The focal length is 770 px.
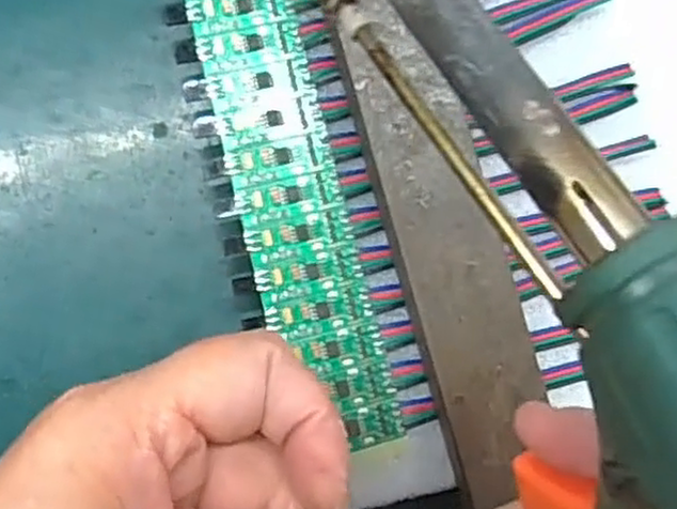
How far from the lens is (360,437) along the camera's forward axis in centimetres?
23.0

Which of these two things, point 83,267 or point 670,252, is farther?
point 83,267

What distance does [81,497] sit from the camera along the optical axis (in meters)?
0.145

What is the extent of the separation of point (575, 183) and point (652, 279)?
0.021m

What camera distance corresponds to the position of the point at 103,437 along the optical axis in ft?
0.495

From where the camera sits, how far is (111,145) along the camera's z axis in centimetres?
24.3

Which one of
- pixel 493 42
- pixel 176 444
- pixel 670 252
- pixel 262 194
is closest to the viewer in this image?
pixel 670 252

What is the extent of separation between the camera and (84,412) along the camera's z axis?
0.154m

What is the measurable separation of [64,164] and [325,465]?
13.5 cm

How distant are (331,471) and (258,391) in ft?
0.076

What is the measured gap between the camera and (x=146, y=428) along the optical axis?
155mm

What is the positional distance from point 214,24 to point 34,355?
0.387 ft

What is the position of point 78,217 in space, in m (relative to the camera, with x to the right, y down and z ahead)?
(-0.084, -0.012, 0.240)

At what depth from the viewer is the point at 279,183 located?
231 mm

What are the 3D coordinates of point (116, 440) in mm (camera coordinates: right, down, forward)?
(-45, 37, 152)

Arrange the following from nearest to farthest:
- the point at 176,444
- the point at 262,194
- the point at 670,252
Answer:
the point at 670,252
the point at 176,444
the point at 262,194

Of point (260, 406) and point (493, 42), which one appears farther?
point (260, 406)

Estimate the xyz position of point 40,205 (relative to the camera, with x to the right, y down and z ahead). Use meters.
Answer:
(-0.096, -0.016, 0.239)

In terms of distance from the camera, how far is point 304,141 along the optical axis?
235mm

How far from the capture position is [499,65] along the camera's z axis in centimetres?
12.9
